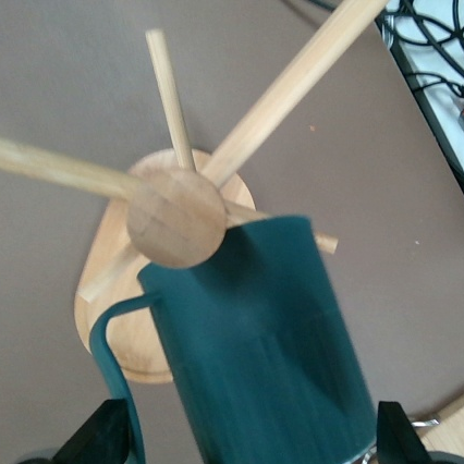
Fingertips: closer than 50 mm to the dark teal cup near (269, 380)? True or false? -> true
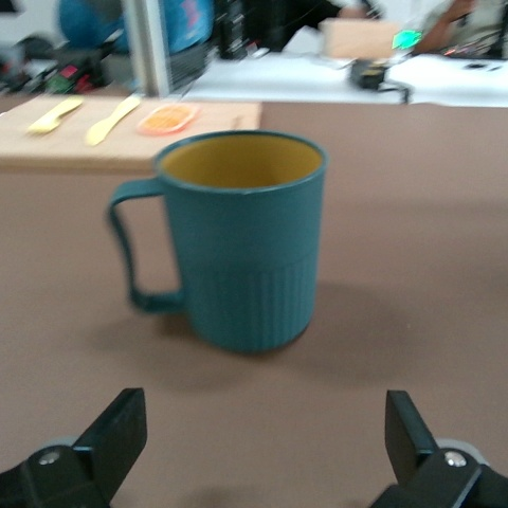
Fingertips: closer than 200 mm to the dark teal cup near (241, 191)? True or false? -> true
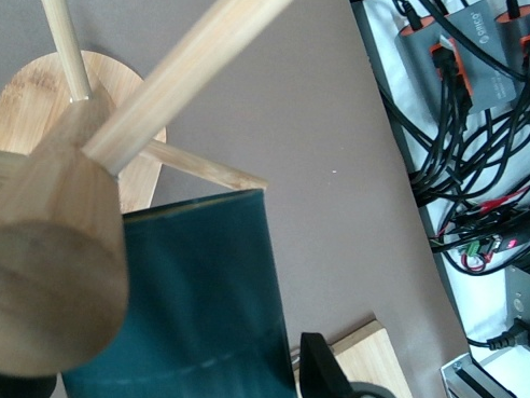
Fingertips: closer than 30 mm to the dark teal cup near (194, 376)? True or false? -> false
